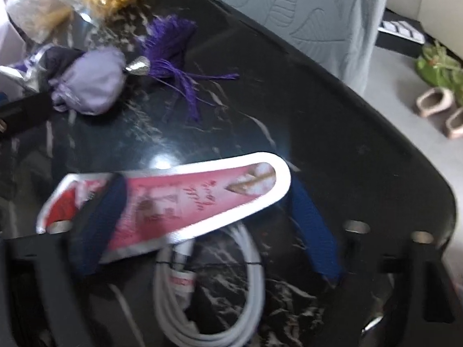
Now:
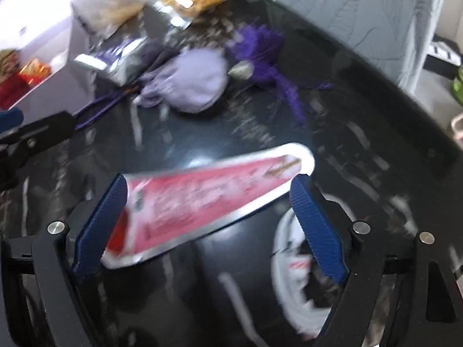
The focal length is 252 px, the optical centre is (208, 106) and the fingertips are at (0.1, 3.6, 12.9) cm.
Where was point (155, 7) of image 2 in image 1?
[77, 7]
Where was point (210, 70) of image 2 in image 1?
[104, 71]
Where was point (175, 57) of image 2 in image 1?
[77, 59]
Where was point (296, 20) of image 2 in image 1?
[216, 7]
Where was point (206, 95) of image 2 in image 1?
[101, 97]
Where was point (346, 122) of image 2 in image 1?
[251, 115]
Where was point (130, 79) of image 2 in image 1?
[43, 86]
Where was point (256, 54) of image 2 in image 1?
[157, 48]
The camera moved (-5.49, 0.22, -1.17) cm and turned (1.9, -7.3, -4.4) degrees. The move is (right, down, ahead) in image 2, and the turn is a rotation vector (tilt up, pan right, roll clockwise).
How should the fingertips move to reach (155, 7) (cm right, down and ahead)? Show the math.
In image 1: (77, 7)
Lens distortion: too large to triangulate
Depth ≈ 31.1 cm
Right of the camera ≈ -7.0 cm
Down from the camera ≈ -13.2 cm
From the fingertips = (right, down, depth) - fingertips = (-7.0, -13.2, 31.1) - (0.1, 3.6, 12.9) = (-7.1, -16.8, 18.2) cm
If I closed now, would that point be between the fingertips? no
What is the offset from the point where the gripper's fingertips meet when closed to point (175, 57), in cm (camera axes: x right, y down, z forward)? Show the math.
In image 1: (77, 59)
Lens distortion: too large to triangulate
Depth ≈ 22.4 cm
Right of the camera ≈ -3.0 cm
Down from the camera ≈ -4.5 cm
From the fingertips = (right, down, depth) - fingertips = (-3.0, -4.5, 22.4) - (0.1, 3.6, 12.9) = (-3.1, -8.1, 9.5) cm
If I closed now, would that point be between the fingertips? no
